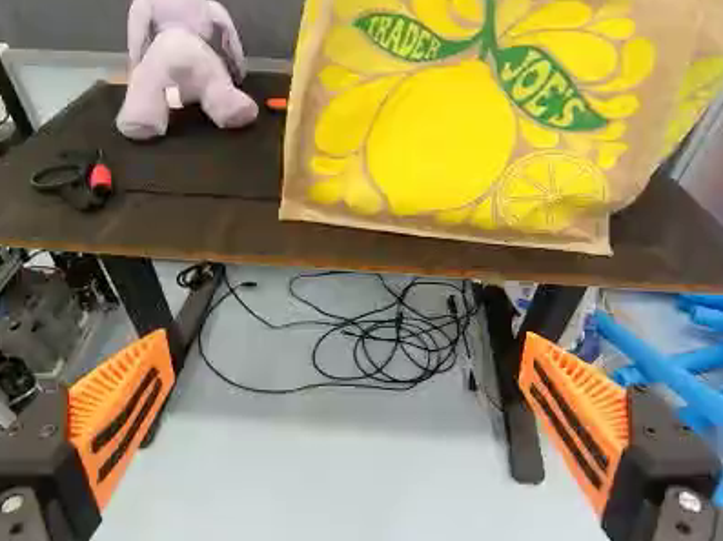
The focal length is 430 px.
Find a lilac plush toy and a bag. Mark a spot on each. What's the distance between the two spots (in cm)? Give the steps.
Lilac plush toy: at (181, 35), depth ≈ 74.5 cm
Bag: at (481, 99), depth ≈ 50.8 cm
Difference across the image ≈ 48.5 cm
Depth difference = 74.5 − 50.8 = 23.7 cm
Total distance = √(difference across the image² + depth difference²) = √(48.5² + 23.7²) = 54.0 cm
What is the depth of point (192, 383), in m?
1.129
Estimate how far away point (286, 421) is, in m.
1.047
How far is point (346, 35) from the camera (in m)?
0.483
